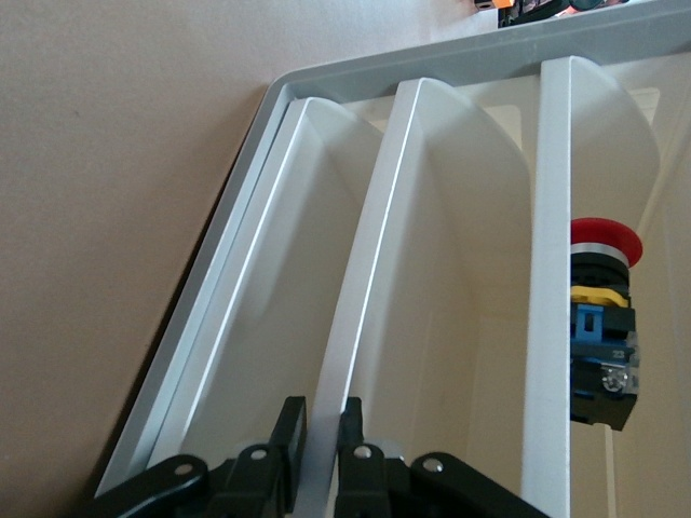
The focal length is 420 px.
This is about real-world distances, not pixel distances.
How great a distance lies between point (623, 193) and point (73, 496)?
0.296 meters

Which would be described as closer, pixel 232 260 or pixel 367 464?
pixel 367 464

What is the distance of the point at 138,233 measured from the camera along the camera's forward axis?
169 mm

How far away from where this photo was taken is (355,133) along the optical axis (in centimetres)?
23.6

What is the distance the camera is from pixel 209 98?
0.200 meters

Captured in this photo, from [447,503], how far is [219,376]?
10.9 cm

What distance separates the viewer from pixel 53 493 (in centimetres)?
14.2

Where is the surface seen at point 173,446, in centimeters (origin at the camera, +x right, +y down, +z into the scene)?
(-6.6, 6.9, 15.6)

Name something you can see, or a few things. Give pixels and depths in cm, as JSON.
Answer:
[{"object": "red-capped button", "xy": [604, 313], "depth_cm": 14.6}]

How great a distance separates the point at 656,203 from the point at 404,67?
0.163 meters

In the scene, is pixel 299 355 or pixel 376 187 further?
pixel 299 355

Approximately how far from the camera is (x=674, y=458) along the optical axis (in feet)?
0.642

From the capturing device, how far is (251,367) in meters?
0.194

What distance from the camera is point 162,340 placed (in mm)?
171

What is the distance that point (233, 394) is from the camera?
0.183 metres

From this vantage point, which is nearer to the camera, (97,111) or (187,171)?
(97,111)

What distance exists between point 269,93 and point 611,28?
0.163m

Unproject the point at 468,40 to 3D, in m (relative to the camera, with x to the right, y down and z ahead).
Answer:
(0.056, -0.106, 0.197)
